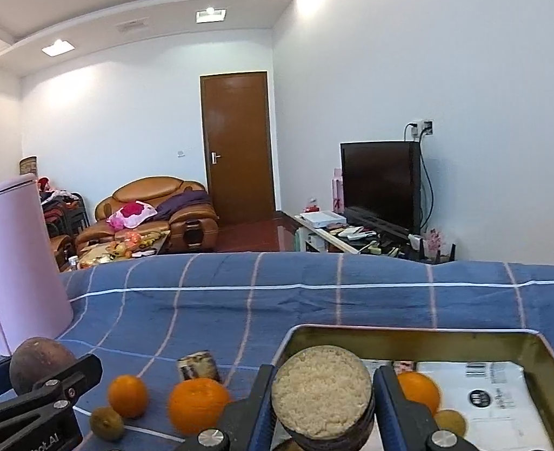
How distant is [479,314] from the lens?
25.5 cm

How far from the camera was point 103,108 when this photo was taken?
12.478ft

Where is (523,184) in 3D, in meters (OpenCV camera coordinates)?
(0.884, -0.195, 0.974)

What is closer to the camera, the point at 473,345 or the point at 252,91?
the point at 473,345

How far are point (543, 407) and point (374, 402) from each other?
0.613ft

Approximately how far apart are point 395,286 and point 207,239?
3131 millimetres

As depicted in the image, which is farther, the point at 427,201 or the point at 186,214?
the point at 186,214

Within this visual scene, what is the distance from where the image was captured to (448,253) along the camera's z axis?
49.63 inches

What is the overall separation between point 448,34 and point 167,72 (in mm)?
3691

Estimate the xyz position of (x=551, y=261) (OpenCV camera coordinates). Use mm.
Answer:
(943, 79, 864)

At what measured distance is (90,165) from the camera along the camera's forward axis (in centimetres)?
386.0

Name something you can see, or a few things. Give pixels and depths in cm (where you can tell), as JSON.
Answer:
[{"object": "small green fruit", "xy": [449, 423]}, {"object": "pink tin", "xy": [418, 332], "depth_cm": 22.3}, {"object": "small greenish fruit", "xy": [106, 423], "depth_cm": 18.5}]

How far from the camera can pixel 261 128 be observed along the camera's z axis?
14.264ft

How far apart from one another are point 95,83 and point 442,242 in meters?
4.47

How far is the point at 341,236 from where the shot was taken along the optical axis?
186.5 centimetres

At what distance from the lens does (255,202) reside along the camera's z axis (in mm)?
4472

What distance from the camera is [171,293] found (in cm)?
36.5

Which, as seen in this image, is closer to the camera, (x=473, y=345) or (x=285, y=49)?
(x=473, y=345)
